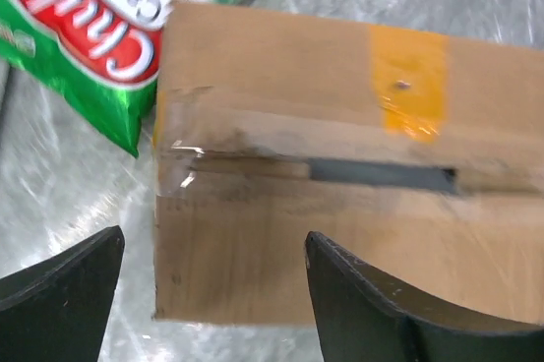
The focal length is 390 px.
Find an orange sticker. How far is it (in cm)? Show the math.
Location: (409, 73)
Edge pixels: (406, 133), (408, 29)
Apparent span = sqrt((408 - 406)^2 + (133 - 29)^2) = 104 px
True span: about 5.9 cm
Depth = focal length * true span / apparent span = 390 * 5.9 / 104 = 22.1 cm
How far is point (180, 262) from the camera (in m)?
0.185
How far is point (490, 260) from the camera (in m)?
0.217
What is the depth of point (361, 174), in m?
0.202
